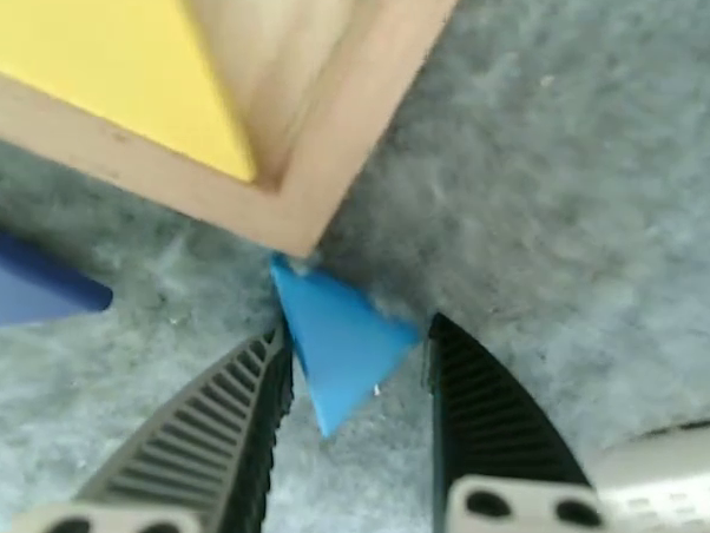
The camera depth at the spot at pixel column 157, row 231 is 0.10 meters.
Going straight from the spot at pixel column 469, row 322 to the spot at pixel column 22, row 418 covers 0.10 meters.
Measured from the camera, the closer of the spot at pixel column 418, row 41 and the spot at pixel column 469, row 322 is the spot at pixel column 418, row 41.
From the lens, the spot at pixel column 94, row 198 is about 0.09 meters away.
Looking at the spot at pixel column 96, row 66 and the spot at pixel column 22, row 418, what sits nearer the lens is the spot at pixel column 96, row 66.
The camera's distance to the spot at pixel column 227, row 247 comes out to 0.10 meters.
